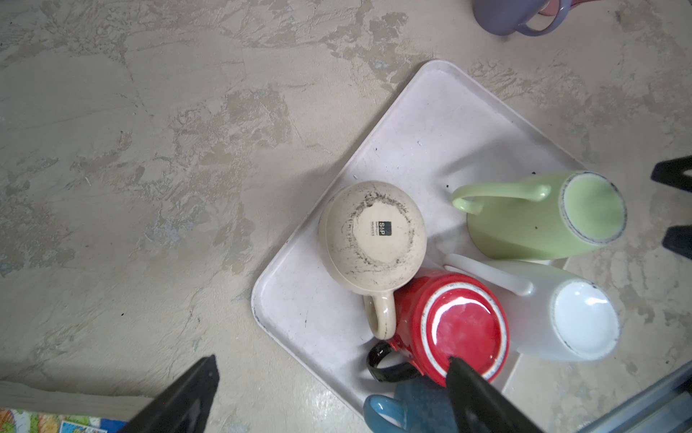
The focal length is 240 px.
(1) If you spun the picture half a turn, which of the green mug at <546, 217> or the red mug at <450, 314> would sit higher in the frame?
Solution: the red mug
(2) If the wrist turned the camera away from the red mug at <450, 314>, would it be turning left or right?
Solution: left
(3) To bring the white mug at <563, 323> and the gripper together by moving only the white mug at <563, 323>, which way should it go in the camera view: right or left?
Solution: left
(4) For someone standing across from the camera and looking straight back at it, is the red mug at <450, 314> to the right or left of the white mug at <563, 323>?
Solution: right
